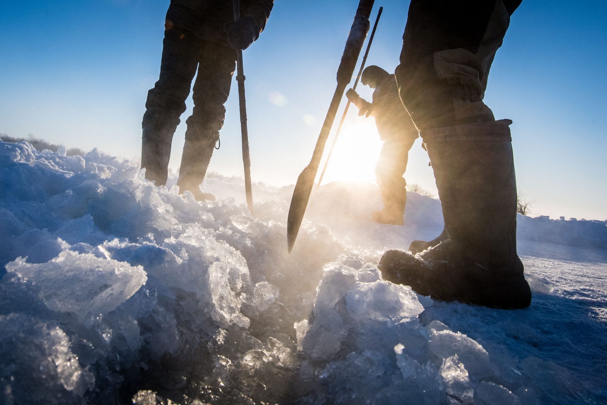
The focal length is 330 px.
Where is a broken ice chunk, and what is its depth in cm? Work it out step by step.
Pixel: (81, 282)
Edges: (6, 268), (144, 283)
Size in the image = sqrt((144 - 6)^2 + (283 - 268)^2) = 139 px
Physical size ≈ 20.6 cm
Depth = focal length * physical size / size in the image = 330 * 20.6 / 139 = 48.9 cm
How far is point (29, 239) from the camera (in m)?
0.568
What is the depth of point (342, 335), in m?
0.594
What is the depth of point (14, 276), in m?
0.464
